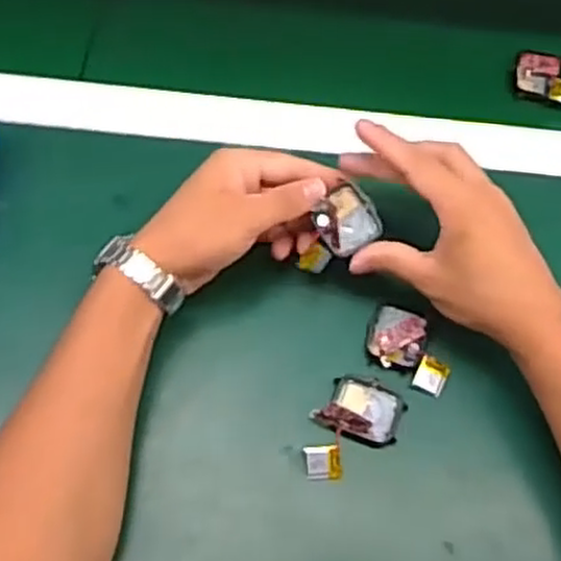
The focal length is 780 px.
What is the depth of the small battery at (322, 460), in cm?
48.1
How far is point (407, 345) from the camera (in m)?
0.508
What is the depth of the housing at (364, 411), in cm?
49.0
